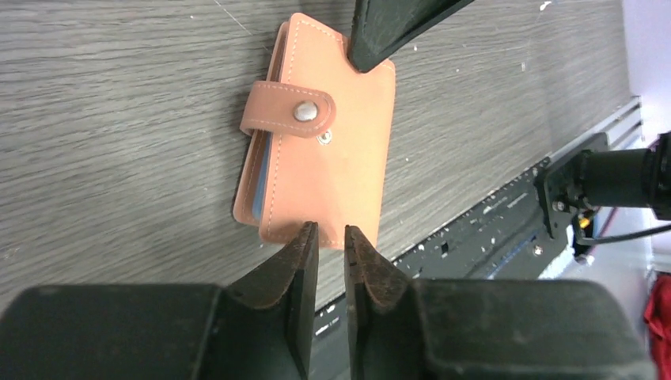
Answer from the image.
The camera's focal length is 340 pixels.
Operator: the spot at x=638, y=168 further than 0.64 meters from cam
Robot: no
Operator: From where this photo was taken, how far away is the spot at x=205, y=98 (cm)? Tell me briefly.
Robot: Along the camera's viewing axis, the spot at x=205, y=98 is 15.2 centimeters out.
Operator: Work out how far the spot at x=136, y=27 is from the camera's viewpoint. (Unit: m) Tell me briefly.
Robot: The z-distance from the camera to the spot at x=136, y=27 is 0.135 meters.
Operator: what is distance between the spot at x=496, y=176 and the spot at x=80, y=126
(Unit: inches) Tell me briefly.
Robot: Measured point to point, the spot at x=496, y=176 and the spot at x=80, y=126 are 11.5 inches apart.
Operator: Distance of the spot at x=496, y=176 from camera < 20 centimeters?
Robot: no
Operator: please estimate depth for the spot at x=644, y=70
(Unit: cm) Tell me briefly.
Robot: The distance from the camera to the spot at x=644, y=70 is 54.2 centimeters.
